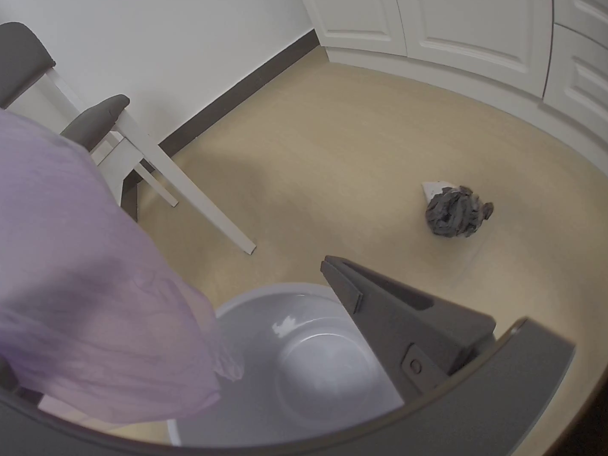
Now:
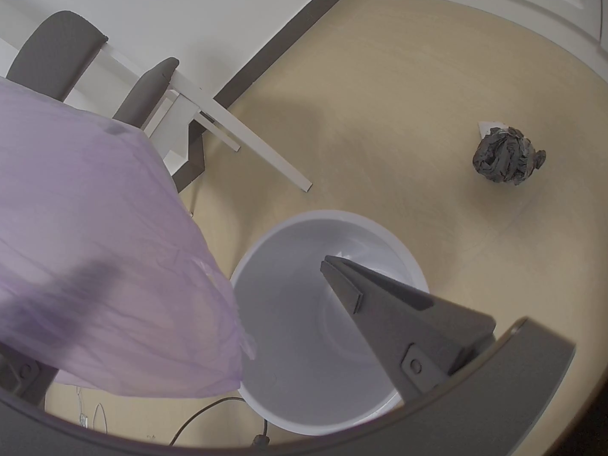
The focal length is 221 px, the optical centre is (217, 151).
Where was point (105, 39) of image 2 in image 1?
[52, 63]
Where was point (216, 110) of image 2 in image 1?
[159, 158]
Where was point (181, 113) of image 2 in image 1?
[122, 159]
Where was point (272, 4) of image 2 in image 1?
[225, 63]
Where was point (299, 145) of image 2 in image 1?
[242, 204]
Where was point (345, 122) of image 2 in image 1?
[289, 183]
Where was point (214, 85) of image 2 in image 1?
[158, 133]
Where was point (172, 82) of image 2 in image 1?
[118, 122]
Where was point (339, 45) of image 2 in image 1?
[285, 108]
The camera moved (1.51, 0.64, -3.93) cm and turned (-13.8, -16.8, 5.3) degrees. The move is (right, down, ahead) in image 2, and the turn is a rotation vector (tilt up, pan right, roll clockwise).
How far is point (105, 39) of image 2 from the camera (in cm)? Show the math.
In image 1: (52, 63)
Lens distortion: too large to triangulate
Estimated depth ≈ 56.1 cm
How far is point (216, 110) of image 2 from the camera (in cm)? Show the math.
In image 1: (159, 158)
Lens distortion: small
With the camera's turn undone = (159, 158) rotated by (13.8, 16.8, -5.3) degrees = (223, 107)
Parallax in x = 223 − 216 = 7 px, too small to triangulate
Estimated depth ≈ 37.6 cm
